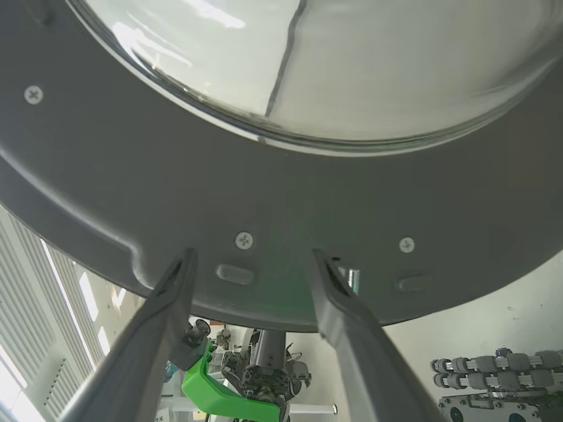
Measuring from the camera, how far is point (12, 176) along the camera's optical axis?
0.344 feet

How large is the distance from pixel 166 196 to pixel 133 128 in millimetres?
35

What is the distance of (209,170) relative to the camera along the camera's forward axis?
0.427ft

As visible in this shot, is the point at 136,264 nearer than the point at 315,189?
Yes

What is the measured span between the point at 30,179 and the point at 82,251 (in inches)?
1.52

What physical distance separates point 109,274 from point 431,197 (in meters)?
0.162

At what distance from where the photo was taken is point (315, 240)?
0.139m

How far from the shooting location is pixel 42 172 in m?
0.109

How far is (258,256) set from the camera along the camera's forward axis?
0.132 metres

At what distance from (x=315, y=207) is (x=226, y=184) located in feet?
0.145

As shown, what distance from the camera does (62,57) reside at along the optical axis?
0.375ft

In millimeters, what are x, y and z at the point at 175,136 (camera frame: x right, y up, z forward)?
(-49, 35, 129)

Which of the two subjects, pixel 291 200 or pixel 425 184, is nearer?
pixel 291 200

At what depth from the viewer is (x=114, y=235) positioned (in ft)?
0.378

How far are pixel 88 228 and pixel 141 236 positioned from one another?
22 millimetres

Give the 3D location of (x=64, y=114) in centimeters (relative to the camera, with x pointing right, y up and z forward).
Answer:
(-9.4, 4.2, 11.4)

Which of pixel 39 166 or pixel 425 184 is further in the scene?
pixel 425 184

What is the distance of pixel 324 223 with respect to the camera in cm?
14.2

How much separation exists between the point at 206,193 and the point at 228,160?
1.9cm

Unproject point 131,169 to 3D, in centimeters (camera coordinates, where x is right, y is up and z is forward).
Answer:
(-6.6, 1.8, 12.0)

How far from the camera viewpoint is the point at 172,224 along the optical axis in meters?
0.122
